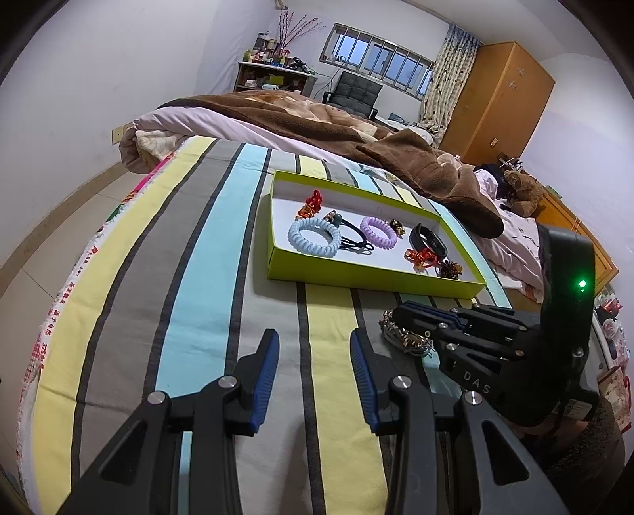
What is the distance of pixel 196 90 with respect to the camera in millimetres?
1325

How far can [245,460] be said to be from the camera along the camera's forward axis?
4.18 inches

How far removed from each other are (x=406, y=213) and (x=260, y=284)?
26.7cm

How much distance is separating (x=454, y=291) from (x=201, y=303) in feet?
0.895

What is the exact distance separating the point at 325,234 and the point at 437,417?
0.747 ft

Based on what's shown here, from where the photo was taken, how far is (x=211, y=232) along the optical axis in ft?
0.727

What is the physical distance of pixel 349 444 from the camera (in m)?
0.130

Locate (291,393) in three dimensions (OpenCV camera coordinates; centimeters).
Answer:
(-1.4, 7.9, 14.6)

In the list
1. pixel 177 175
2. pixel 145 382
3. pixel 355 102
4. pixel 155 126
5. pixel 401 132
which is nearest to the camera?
pixel 145 382

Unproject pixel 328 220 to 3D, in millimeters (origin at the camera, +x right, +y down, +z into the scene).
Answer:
(18, -60, 277)

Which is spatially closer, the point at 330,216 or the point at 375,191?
the point at 330,216

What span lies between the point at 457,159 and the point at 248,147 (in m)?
1.559

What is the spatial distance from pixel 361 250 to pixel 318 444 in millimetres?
205

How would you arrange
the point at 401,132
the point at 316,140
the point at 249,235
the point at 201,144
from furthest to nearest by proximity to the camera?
the point at 401,132 > the point at 316,140 > the point at 201,144 > the point at 249,235

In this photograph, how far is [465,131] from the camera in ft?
5.321

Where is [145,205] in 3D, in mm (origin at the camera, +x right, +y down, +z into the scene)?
(-183, -74, 214)

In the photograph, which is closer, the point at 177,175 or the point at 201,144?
the point at 177,175

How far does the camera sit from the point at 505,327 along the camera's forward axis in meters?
0.145

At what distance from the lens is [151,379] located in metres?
0.117

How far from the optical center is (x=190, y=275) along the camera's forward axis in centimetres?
17.9

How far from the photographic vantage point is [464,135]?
5.379 ft

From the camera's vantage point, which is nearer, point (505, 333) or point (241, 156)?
point (505, 333)

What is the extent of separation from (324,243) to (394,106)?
2.725m
